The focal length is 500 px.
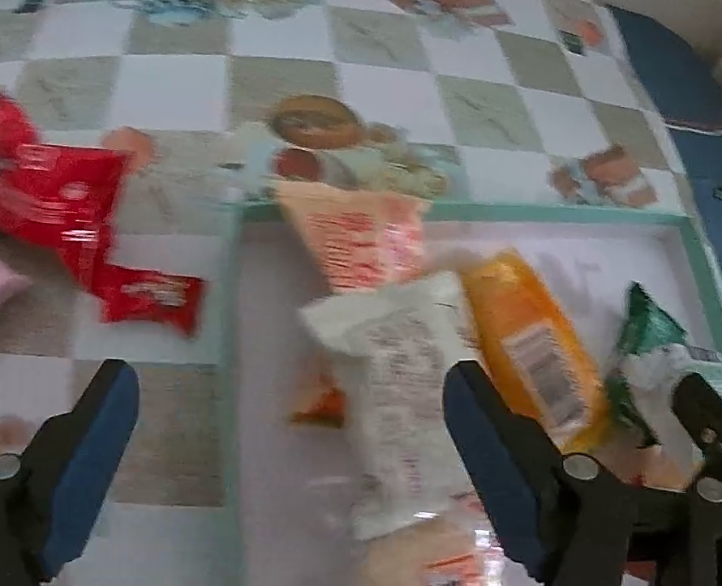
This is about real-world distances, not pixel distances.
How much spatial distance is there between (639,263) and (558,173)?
8.0 centimetres

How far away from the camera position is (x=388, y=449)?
6.34 inches

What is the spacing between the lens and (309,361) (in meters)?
0.216

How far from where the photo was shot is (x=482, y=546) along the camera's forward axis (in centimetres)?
16.5

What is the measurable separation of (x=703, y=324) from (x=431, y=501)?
0.233 meters

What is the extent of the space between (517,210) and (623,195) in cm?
12.4

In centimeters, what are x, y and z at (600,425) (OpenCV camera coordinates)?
(11.3, 6.3, 20.9)

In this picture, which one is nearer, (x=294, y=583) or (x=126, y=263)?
(x=294, y=583)

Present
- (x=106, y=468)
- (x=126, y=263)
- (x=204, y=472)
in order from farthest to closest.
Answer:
(x=126, y=263) → (x=204, y=472) → (x=106, y=468)

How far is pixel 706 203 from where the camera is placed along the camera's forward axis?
0.342 m

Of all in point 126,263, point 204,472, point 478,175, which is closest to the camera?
point 204,472

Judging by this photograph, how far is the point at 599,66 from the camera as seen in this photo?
36.4 cm

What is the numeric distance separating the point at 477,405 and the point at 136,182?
202 millimetres

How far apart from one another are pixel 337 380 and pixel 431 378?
32 mm

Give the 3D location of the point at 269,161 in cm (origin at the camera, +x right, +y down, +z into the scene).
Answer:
(-4.7, -6.8, 25.0)

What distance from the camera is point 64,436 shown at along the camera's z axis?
7.3 cm

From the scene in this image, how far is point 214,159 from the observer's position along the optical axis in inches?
9.53

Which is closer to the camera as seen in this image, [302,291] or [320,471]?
[320,471]

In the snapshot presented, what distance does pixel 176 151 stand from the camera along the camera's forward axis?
0.780ft

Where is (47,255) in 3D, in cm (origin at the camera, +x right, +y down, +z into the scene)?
(-14.6, -1.5, 20.1)

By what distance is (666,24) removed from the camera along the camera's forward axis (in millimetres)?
459

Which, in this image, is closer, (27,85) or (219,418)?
(219,418)

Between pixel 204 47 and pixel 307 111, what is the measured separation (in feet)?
0.265
